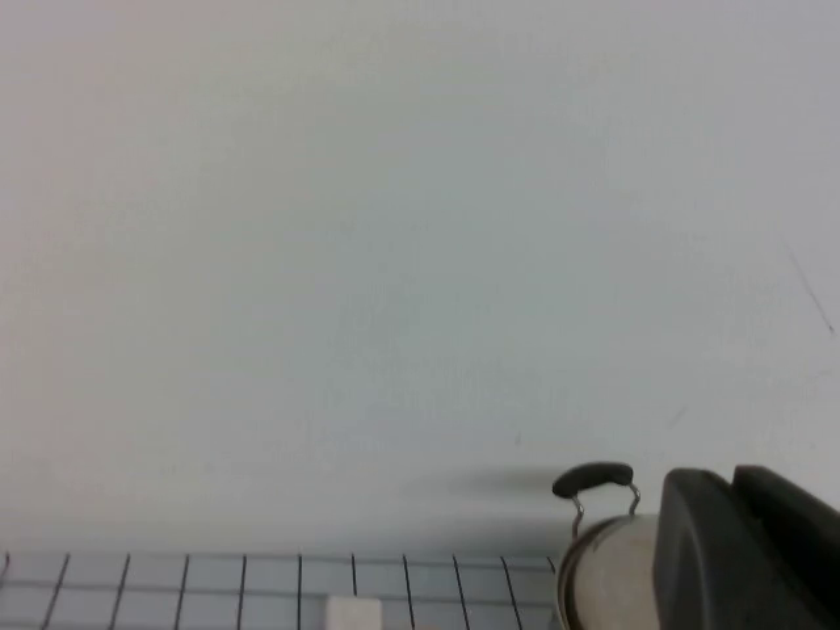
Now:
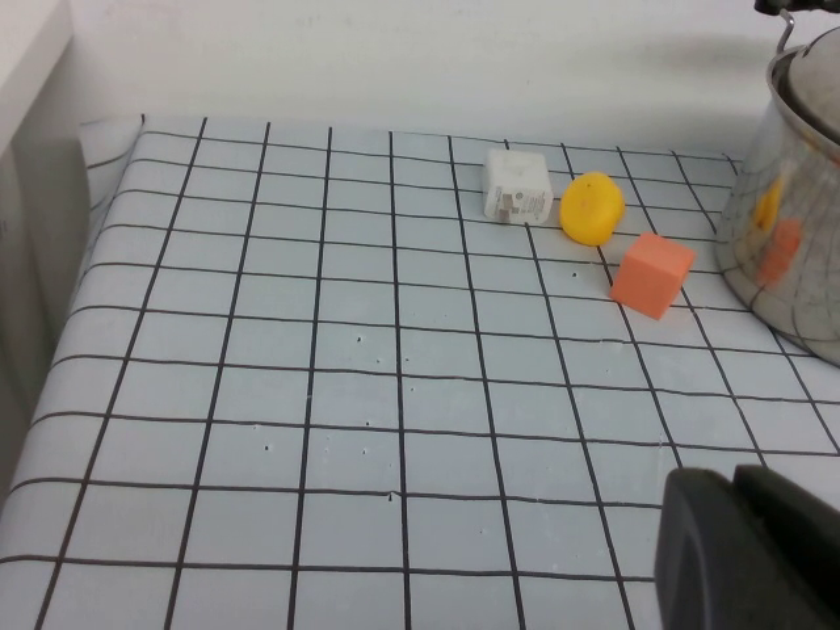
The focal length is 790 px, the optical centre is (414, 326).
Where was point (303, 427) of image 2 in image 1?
out of view
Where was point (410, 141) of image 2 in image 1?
[262, 568]
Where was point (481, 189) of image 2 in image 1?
[320, 626]
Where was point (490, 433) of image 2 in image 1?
out of view
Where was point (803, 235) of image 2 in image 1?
out of view
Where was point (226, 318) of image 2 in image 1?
out of view
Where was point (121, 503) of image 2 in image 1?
out of view
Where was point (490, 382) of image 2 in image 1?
out of view
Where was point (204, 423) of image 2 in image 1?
out of view
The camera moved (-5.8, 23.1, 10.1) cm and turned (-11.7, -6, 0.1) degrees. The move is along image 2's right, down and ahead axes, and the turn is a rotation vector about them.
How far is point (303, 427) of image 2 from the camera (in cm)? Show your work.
In image 1: out of view, so can't triangulate
Depth ≈ 42.3 cm
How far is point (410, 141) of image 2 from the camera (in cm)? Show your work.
In image 1: (262, 568)
Lens distortion: small
With the camera's turn undone = (262, 568) rotated by (11.7, 6, -0.1) degrees = (351, 398)
Disparity in y = 398 - 141 = 257 px
Pixels from centre = 398 - 326 = 72 px
Depth = (focal length × move down - pixels from centre × move ahead) / disparity = (790 × 23.1 - 72 × 10.1) / 257 = (18249 - 727.2) / 257 = 17521.8 / 257 = 68.2 cm
